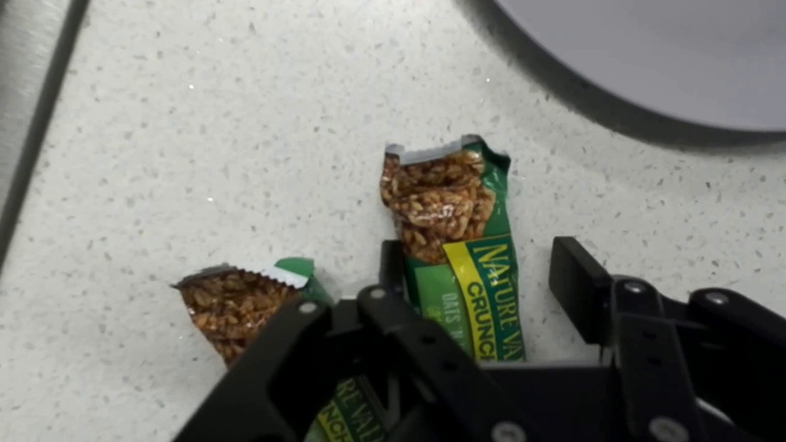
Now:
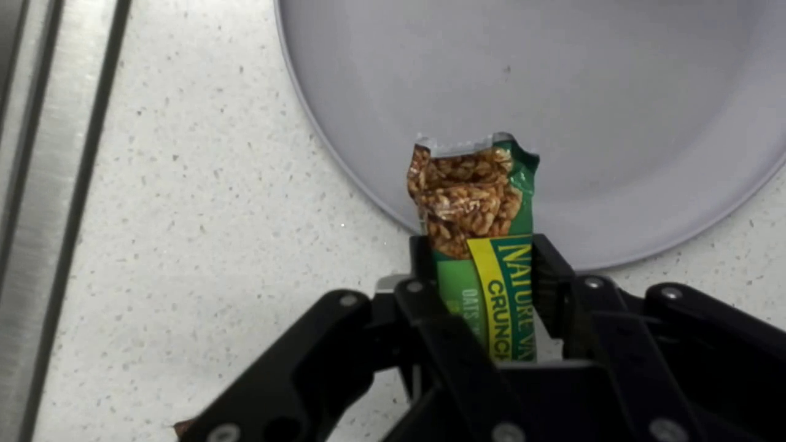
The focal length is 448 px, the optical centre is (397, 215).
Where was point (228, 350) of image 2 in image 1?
[267, 196]
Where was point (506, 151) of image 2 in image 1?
moved
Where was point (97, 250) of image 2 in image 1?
[109, 39]
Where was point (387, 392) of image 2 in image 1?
hidden
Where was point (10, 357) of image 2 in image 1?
out of view
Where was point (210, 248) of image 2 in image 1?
[260, 57]
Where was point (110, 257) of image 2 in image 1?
[124, 52]
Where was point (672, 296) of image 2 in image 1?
on the gripper
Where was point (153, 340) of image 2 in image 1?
[170, 171]
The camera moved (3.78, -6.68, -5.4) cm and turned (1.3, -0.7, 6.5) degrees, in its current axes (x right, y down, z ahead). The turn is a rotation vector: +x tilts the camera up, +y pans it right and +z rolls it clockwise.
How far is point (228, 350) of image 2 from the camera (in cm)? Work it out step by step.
In image 1: (267, 196)
Lens distortion: small
Corrected for the turn = (267, 196) rotated by (-1.3, 0.7, -6.5) degrees = (272, 221)
Parallax in y = 221 − 350 = -129 px
Pixels from centre = 221 − 215 = 6 px
Depth = (focal length × move down − pixels from centre × move ahead) ÷ parallax = (448 × (-6.68) − 6 × (-5.4)) ÷ (-129) = (-2992.64 − (-32.4)) ÷ (-129) = -2960.24 ÷ (-129) = 22.9 cm
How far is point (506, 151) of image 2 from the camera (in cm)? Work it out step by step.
In image 1: it moved, so can't triangulate
Depth by eye ≈ 15.6 cm
